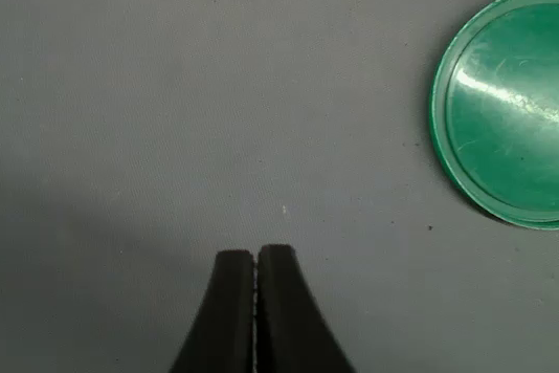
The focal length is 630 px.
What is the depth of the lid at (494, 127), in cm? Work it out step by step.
True span ≈ 7.7 cm
Edges: (494, 2), (494, 214)
Span in pixels = 214 - 2 = 212 px
Depth = focal length * true span / span in pixels = 630 * 7.7 / 212 = 22.9 cm
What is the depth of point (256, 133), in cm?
23.9
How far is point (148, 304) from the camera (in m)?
0.241
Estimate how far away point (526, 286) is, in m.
0.236
